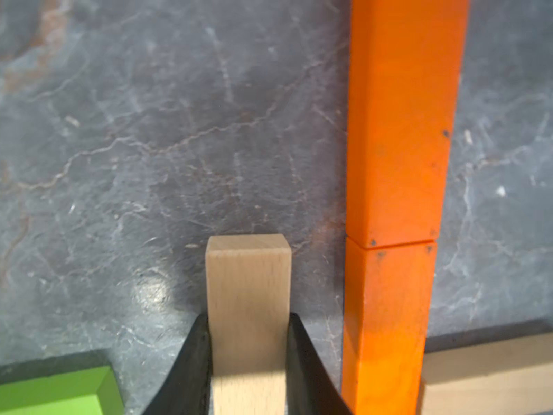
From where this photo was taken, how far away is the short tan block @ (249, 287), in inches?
I'd say 3.2 inches.
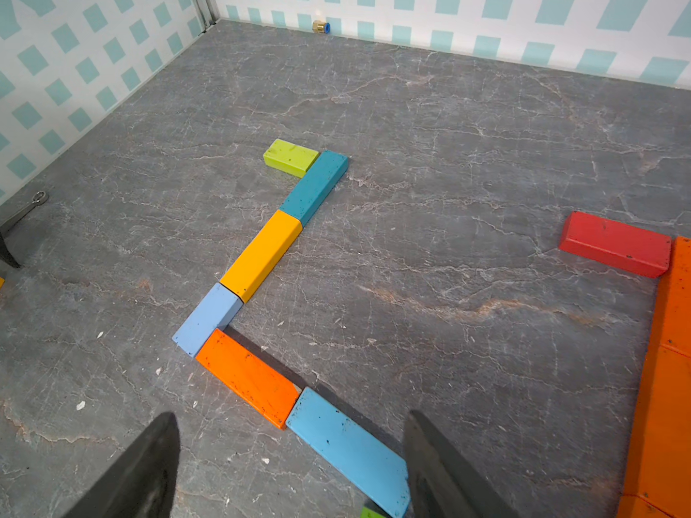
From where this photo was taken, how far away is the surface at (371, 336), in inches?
I'd say 10.6 inches.
